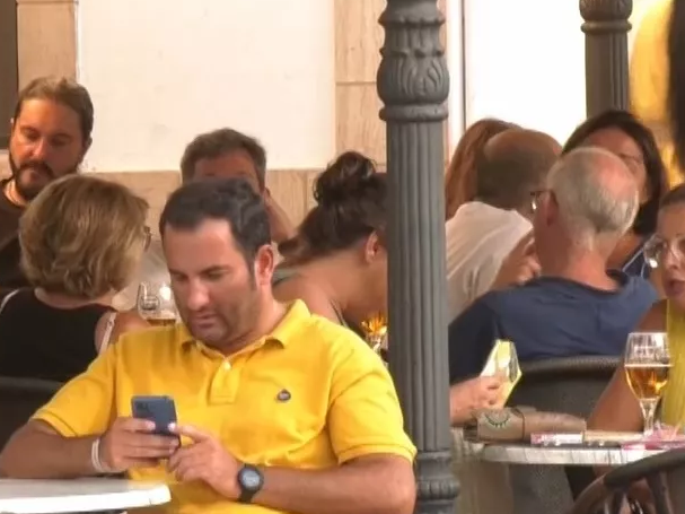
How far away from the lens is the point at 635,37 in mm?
25848

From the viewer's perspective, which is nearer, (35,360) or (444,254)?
(444,254)

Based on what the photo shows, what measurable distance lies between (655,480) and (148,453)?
881mm

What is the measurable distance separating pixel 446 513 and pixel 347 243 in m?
2.09

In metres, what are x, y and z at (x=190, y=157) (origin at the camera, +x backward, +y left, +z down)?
(-21.55, 0.42, -0.27)

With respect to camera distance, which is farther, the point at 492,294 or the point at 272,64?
the point at 272,64

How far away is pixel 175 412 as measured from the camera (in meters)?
13.1

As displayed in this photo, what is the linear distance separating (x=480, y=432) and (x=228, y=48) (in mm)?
14290

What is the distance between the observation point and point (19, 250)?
825 inches

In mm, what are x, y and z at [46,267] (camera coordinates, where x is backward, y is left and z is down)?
(-16935, 642, 22)

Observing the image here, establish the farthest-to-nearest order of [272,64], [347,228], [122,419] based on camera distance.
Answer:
1. [272,64]
2. [347,228]
3. [122,419]

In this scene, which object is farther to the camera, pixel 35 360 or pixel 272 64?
pixel 272 64

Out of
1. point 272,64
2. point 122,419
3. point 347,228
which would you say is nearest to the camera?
point 122,419

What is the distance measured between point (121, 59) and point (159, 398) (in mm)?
15964

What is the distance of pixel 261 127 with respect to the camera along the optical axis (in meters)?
28.8

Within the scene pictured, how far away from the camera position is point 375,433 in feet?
43.6

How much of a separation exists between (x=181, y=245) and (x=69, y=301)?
3.62 metres

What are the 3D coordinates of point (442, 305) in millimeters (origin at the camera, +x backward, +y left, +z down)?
(-13814, -178, 86)

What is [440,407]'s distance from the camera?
548 inches

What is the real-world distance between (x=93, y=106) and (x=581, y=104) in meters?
3.01

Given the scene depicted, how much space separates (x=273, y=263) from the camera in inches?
534

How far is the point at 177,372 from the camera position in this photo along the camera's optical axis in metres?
13.6

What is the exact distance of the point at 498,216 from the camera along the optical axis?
19.2 m
